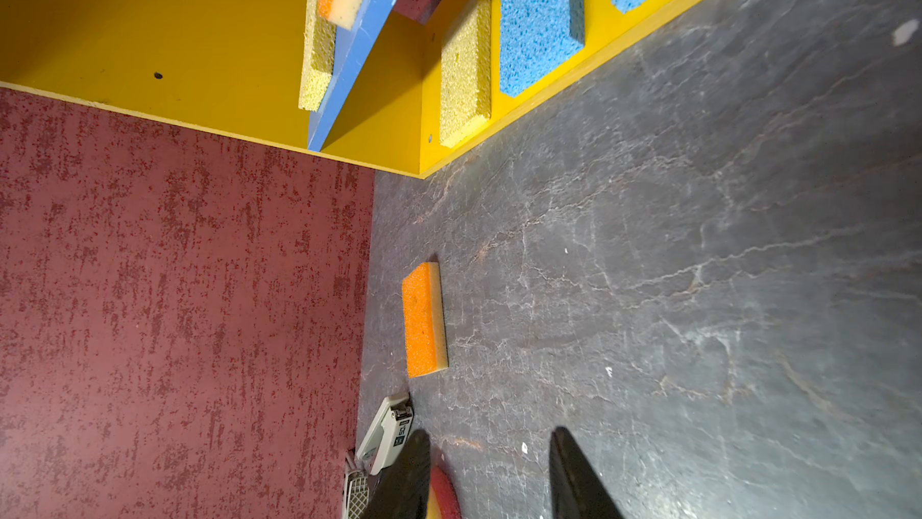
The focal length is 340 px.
Query: Up or down relative to the camera picture to get the arm pointing at the pale yellow sponge located at (321,32)?
Result: Up.
Query: What is the separation between the fingertips and the orange sponge located at (420,287)? Roughly is fine.
Result: 13 inches.
Query: Left or right of the claw is the pale yellow sponge located at (321,32)?
Result: Left.
Query: would 6 inches of forward travel leave the gripper short of the pale yellow sponge located at (321,32)
Result: Yes.
